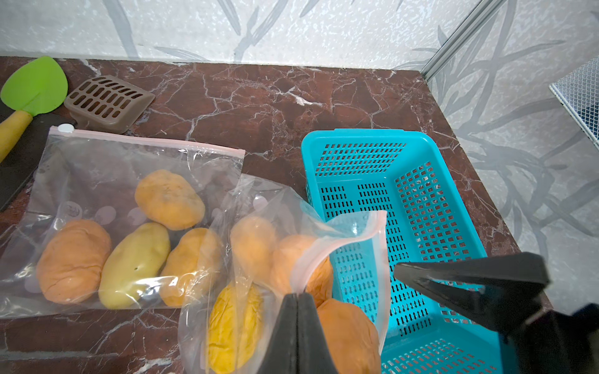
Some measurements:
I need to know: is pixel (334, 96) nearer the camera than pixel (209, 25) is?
No.

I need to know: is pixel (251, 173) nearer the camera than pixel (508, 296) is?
No.

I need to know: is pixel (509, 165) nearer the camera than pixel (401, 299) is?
No.

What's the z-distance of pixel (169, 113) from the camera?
Roughly 37.8 centimeters.

